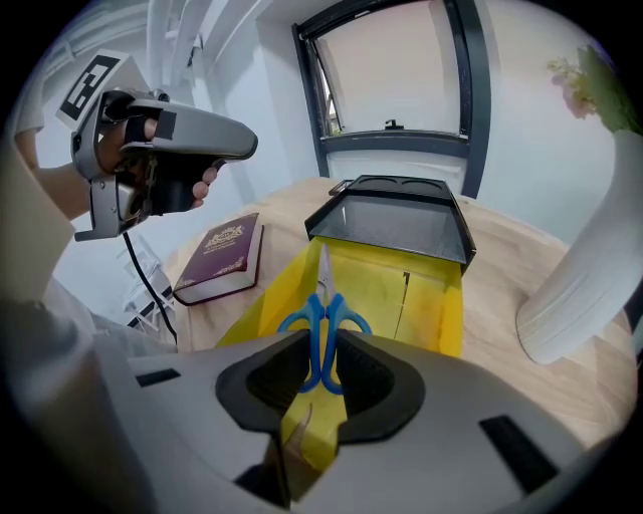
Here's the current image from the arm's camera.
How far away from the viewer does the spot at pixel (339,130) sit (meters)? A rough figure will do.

0.91 m

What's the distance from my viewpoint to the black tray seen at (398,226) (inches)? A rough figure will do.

7 in

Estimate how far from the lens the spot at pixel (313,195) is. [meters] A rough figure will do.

0.53 m

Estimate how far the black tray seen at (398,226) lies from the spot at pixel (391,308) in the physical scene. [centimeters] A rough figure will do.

11 cm

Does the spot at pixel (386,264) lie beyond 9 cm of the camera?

Yes

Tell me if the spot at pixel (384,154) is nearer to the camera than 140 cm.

Yes

